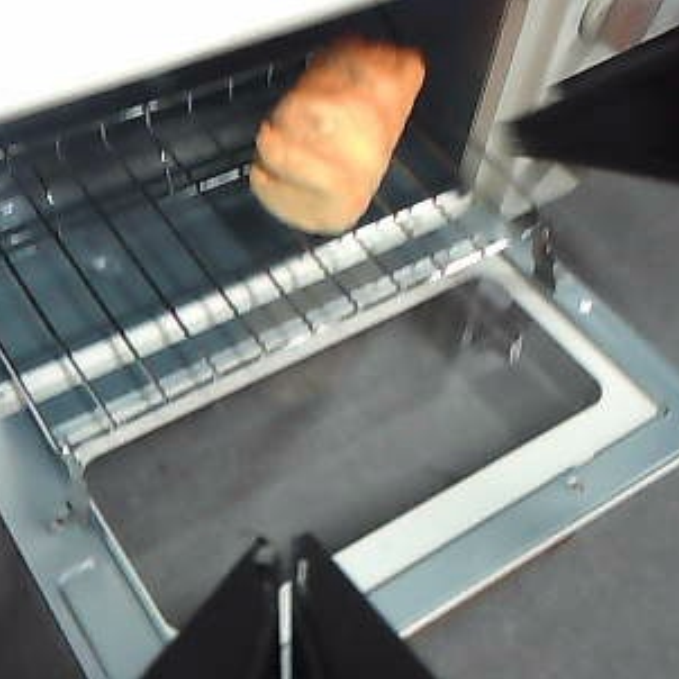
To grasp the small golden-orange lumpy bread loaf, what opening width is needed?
About 5.4 cm, judging by the image.

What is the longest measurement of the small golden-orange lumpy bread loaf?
8.8 cm.

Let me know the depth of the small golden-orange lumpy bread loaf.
The small golden-orange lumpy bread loaf sits about 42.8 cm away.

